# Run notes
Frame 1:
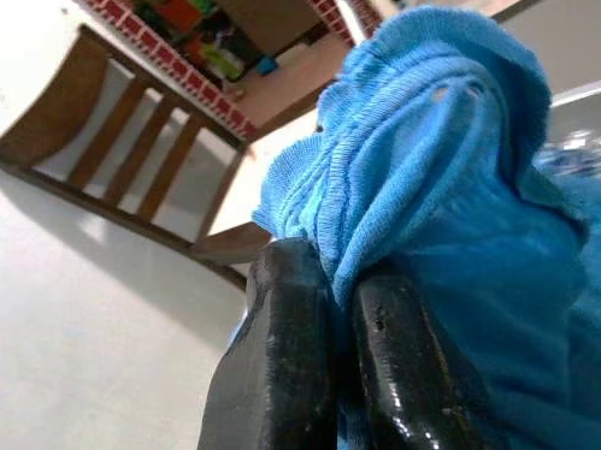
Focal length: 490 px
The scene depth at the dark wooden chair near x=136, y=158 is 1.10 m.
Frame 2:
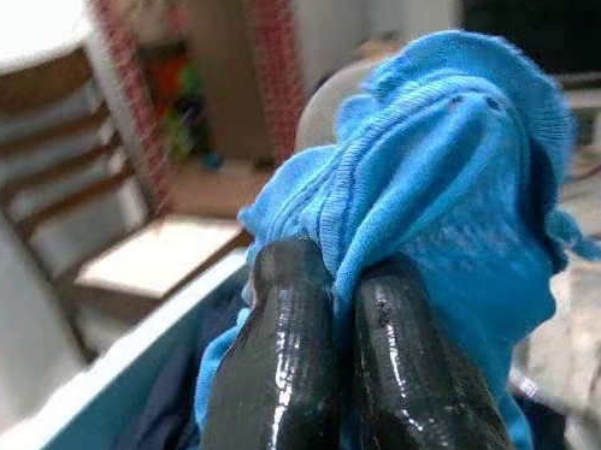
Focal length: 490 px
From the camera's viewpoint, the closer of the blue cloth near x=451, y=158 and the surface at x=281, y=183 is the blue cloth near x=451, y=158.
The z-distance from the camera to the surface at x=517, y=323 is 0.12 m.
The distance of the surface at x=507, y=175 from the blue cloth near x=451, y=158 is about 0.02 m.
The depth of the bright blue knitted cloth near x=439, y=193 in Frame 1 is 0.09 m.
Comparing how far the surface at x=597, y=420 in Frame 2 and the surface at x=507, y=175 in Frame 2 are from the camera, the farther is the surface at x=597, y=420 in Frame 2.
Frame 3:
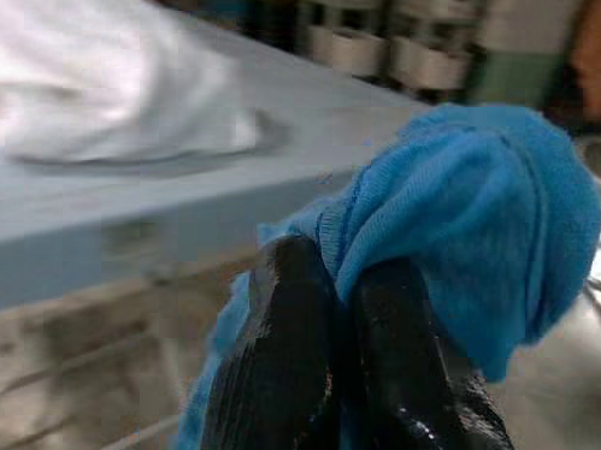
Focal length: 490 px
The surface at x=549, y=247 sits 0.09 m from the camera.
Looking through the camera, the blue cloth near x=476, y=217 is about 0.08 m away.
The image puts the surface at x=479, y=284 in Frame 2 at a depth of 0.11 m.
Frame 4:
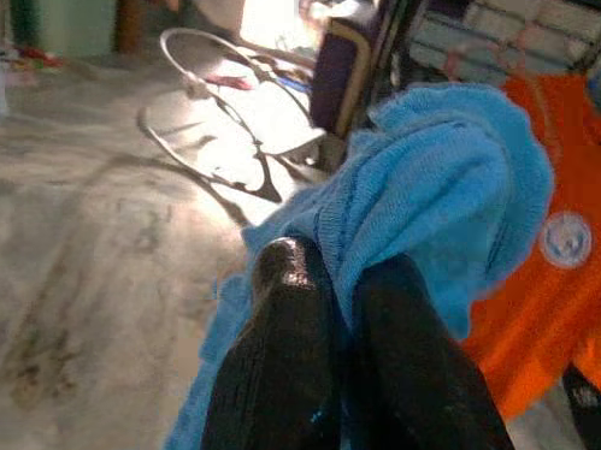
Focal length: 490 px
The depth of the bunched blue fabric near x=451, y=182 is 0.09 m.
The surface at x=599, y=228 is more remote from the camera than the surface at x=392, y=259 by 0.58 m.
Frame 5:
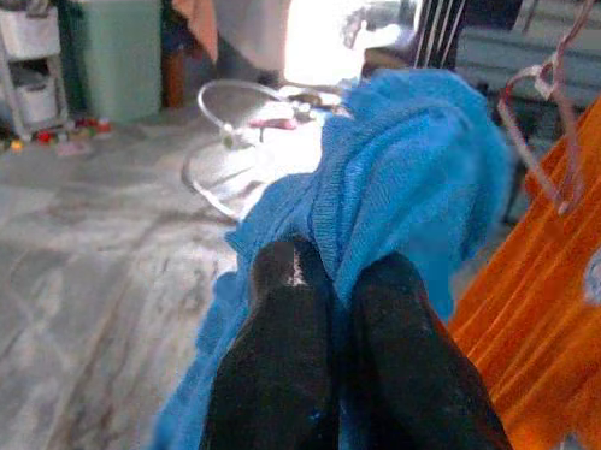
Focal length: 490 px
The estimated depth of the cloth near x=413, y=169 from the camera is 0.09 m.
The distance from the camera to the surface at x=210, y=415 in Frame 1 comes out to 0.06 m.
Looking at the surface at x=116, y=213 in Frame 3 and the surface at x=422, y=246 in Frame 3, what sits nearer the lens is the surface at x=422, y=246 in Frame 3.
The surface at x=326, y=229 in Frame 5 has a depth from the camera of 0.08 m.
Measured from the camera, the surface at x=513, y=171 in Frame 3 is 0.08 m away.
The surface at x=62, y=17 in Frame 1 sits 1.12 m from the camera.
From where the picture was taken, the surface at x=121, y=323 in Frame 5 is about 1.09 m away.
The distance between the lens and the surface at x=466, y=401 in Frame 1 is 0.06 m.
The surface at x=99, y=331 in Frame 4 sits 0.95 m from the camera.
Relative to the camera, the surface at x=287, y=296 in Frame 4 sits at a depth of 0.07 m.
